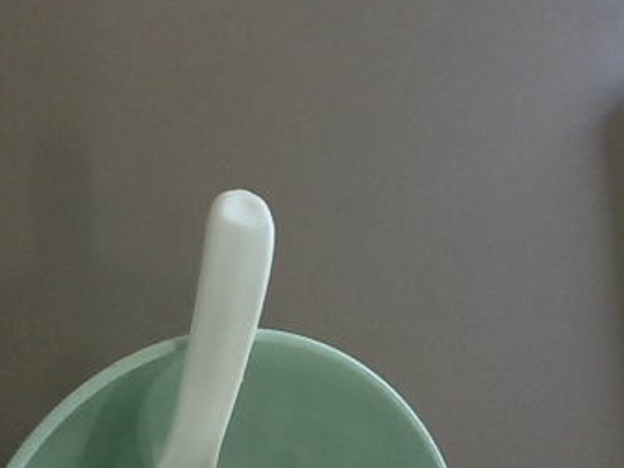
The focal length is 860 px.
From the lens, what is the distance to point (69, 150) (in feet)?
0.86

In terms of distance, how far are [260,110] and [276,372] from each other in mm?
95

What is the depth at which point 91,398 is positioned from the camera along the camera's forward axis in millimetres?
214

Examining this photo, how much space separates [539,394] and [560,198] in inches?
3.08

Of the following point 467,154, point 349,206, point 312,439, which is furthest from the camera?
point 467,154

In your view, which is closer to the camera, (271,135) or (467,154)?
(271,135)

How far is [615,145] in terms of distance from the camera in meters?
0.36

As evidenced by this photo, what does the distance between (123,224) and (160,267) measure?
1.8 centimetres

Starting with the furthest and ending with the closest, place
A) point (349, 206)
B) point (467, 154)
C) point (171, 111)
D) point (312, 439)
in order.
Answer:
point (467, 154) → point (349, 206) → point (171, 111) → point (312, 439)

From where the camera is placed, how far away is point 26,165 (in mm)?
256

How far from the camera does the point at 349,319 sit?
29.6cm

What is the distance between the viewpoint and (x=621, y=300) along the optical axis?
1.154 feet

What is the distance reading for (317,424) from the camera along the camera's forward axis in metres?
0.25

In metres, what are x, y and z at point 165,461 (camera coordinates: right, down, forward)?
(-0.041, 0.064, 0.239)

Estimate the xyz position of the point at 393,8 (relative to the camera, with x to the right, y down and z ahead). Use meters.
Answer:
(0.030, -0.084, 0.324)

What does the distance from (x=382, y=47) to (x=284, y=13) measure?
0.04 meters

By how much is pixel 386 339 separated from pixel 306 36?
11.0 centimetres

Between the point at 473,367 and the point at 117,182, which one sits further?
the point at 473,367

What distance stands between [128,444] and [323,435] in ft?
0.19

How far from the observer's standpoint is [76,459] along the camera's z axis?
221mm

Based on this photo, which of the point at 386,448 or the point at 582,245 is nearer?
the point at 386,448

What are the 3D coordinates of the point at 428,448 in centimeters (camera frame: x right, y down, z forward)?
(3.5, 6.4, 25.6)

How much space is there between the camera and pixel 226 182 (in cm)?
28.3
